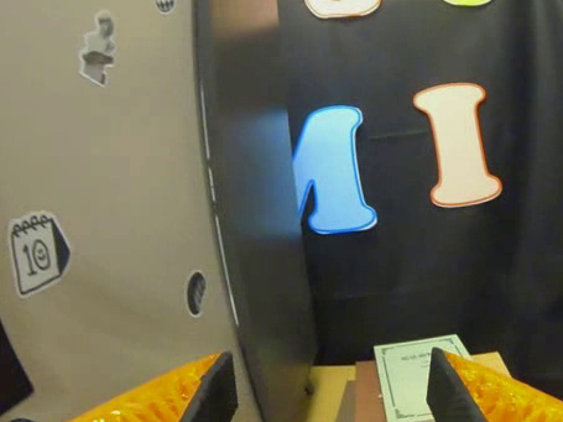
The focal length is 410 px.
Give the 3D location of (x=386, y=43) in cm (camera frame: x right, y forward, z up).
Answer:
(22.9, 78.7, 42.7)

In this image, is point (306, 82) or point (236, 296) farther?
point (306, 82)

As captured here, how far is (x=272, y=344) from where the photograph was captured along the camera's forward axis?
45.8 cm

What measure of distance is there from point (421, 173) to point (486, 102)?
24.0 cm

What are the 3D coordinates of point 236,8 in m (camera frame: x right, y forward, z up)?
(-0.062, 0.421, 0.279)

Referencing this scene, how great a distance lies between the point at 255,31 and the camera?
503mm

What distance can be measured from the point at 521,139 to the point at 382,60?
0.373 m

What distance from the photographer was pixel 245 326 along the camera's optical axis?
1.299 ft

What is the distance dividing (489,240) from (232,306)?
638mm

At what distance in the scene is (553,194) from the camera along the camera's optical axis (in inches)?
27.83

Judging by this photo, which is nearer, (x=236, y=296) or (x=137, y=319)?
(x=137, y=319)

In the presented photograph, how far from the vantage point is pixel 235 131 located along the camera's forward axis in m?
0.412

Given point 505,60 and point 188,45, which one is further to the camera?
point 505,60

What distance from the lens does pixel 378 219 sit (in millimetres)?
829

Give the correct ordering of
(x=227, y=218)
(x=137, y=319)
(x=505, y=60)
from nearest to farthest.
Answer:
(x=137, y=319) < (x=227, y=218) < (x=505, y=60)

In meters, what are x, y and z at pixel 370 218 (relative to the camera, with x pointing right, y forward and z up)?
(0.190, 0.824, -0.019)

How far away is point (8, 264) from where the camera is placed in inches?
6.12

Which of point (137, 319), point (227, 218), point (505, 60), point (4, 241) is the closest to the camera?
point (4, 241)

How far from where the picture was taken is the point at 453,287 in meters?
0.814

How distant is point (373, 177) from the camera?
82.1 centimetres

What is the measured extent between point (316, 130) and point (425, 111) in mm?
243

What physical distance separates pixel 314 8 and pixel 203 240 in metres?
0.744

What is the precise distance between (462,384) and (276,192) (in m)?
0.469
